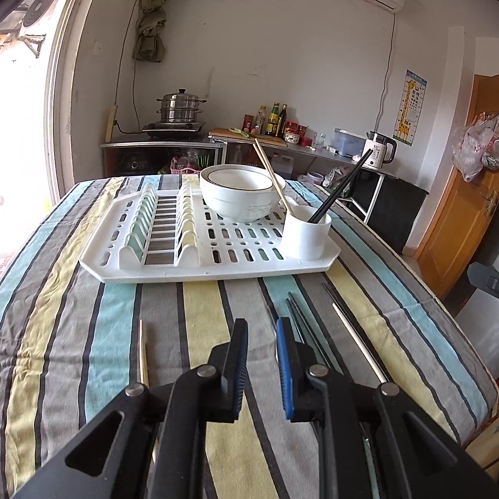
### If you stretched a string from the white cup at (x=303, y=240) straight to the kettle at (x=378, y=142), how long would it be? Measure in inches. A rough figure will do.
My estimate is 51 in.

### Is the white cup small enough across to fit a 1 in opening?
No

